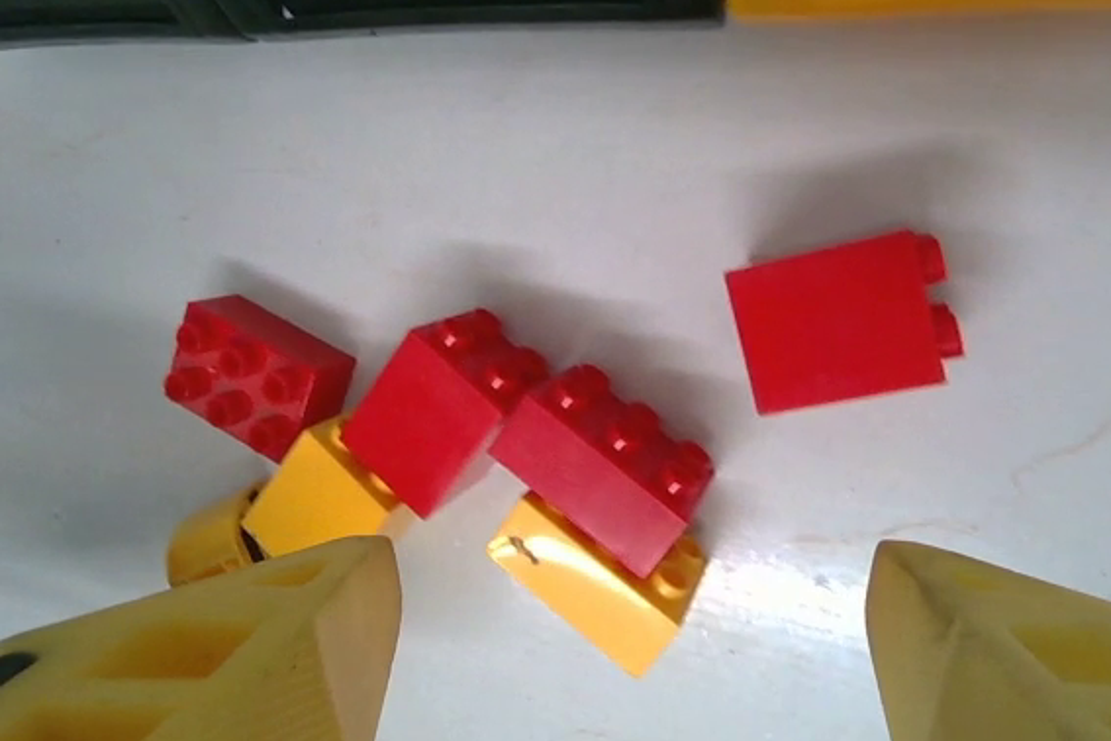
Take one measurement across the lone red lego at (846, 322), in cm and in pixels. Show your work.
Actual span ≈ 3.1 cm
Opposite edges: (830, 247), (862, 396)
Span in pixels = sqrt((862 - 830)^2 + (396 - 247)^2) = 152 px
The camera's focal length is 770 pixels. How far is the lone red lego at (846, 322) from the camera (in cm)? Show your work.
Depth = focal length * actual span / span in pixels = 770 * 3.1 / 152 = 15.7 cm
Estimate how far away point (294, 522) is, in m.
0.206
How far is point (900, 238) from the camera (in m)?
0.151
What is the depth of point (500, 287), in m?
0.213
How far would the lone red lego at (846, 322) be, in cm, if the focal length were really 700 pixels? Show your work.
Depth = focal length * actual span / span in pixels = 700 * 3.1 / 152 = 14.3 cm
